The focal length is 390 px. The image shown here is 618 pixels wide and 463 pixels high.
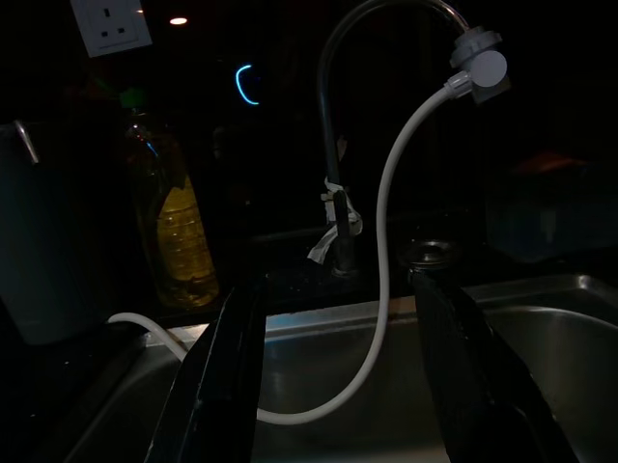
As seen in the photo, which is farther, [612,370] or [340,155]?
[340,155]

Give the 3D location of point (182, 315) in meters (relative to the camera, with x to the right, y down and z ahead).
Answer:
(-0.151, 0.112, 0.466)

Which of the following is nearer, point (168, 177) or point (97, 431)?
point (97, 431)

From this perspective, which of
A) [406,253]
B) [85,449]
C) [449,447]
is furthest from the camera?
[406,253]

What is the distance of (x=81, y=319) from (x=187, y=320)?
0.381 feet

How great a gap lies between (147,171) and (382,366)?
1.112 ft

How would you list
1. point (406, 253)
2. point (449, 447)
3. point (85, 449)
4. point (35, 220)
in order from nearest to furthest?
point (449, 447) < point (85, 449) < point (35, 220) < point (406, 253)

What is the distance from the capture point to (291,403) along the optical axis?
1.443 ft

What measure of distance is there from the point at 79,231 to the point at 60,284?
0.200 ft

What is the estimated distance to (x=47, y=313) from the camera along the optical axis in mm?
422

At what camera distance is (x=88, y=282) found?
0.442m

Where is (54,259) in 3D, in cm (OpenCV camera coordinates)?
(-27.3, 4.0, 41.6)

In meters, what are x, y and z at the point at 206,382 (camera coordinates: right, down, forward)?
(-0.017, 0.027, 0.066)

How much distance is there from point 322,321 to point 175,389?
38.0 centimetres

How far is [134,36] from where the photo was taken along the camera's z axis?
18.16 inches

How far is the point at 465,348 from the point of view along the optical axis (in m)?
0.074

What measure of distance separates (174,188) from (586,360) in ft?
1.498

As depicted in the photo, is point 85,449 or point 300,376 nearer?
point 85,449

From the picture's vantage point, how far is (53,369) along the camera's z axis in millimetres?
392

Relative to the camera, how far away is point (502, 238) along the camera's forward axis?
45.1cm

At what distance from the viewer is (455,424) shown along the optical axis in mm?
75

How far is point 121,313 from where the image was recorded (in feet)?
1.561

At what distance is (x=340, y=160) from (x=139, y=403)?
350 mm
